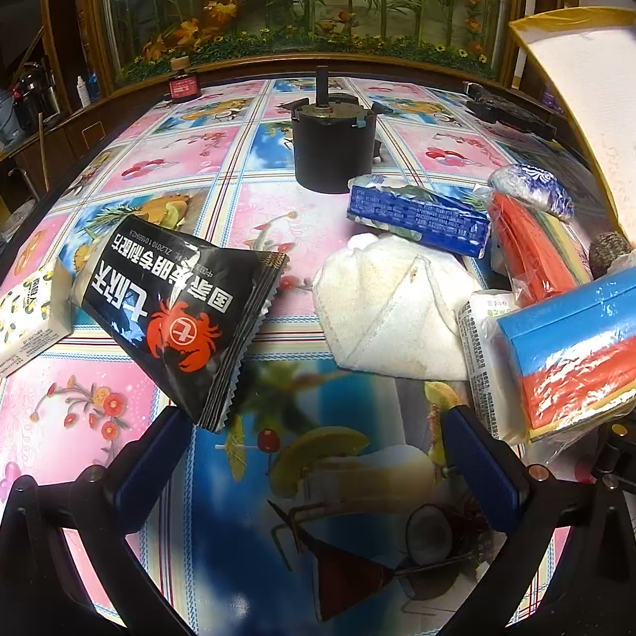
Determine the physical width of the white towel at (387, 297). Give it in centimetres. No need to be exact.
6 centimetres

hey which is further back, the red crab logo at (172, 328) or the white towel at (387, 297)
The white towel

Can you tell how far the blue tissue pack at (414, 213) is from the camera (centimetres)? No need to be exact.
13 centimetres

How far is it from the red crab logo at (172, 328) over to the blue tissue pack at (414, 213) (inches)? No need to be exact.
5 inches

